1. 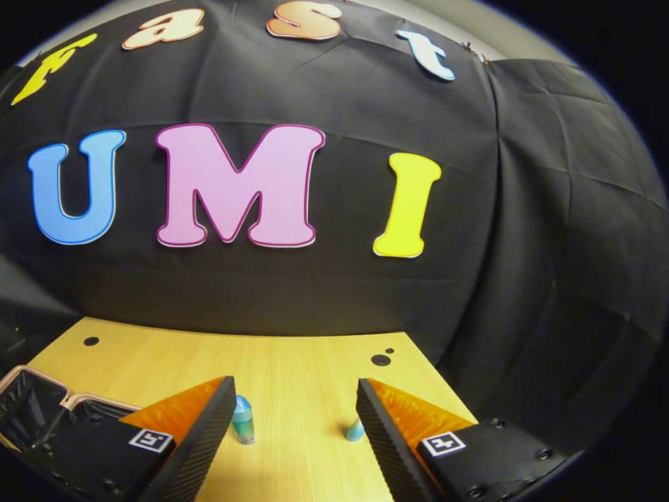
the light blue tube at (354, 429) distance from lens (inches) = 13.3
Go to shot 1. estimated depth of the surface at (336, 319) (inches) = 27.1
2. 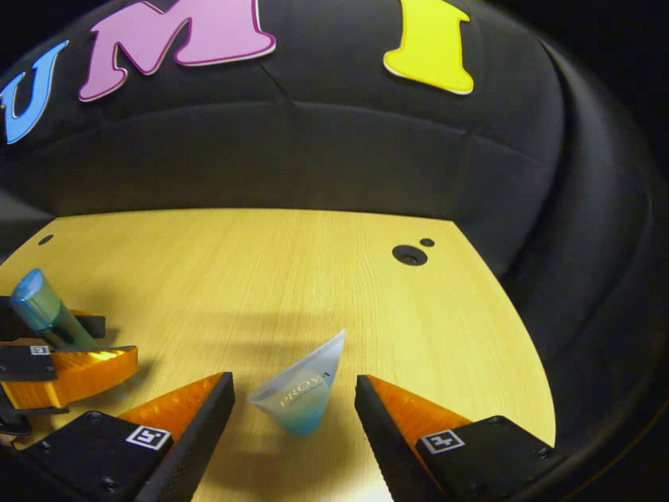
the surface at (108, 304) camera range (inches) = 9.3
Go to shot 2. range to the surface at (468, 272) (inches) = 14.0
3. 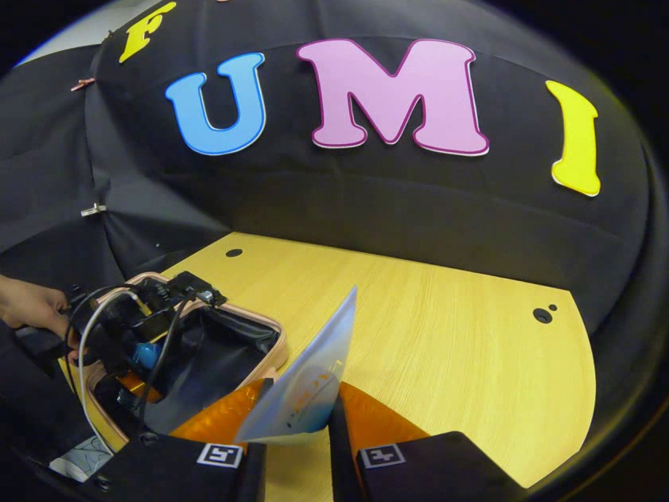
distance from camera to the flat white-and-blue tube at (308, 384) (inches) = 3.9
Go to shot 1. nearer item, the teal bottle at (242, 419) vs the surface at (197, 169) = teal bottle at (242, 419)
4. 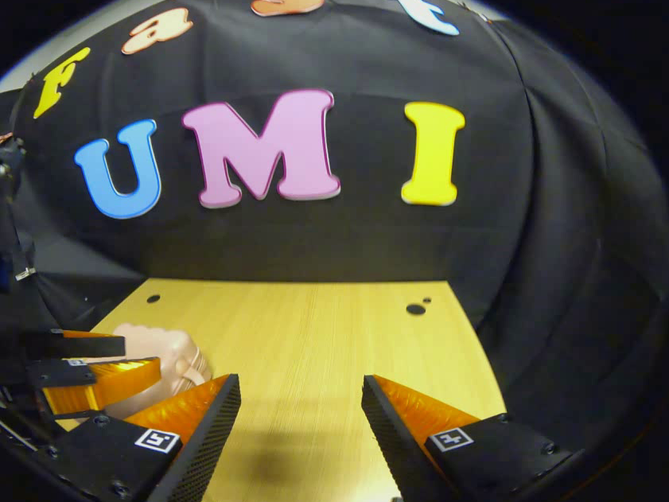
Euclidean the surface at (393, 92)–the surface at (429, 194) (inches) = 12.2
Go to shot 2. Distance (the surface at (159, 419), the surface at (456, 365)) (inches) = 10.2
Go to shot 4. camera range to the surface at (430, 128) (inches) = 21.1
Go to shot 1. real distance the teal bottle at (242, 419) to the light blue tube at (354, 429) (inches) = 7.9
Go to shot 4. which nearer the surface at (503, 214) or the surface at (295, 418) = surface at (295, 418)
